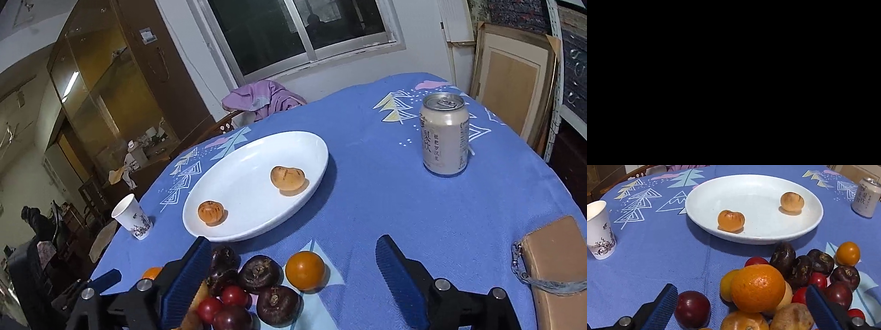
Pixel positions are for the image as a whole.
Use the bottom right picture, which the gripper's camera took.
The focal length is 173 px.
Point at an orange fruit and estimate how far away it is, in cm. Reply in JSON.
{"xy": [731, 220], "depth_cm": 25.3}
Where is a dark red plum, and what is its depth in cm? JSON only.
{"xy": [692, 309], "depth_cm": 14.7}
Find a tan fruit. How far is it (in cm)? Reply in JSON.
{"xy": [792, 202], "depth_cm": 30.3}
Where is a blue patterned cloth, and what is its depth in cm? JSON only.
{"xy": [631, 268], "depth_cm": 21.9}
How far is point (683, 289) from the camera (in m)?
0.20
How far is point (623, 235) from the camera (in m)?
0.28
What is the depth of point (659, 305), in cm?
8.2
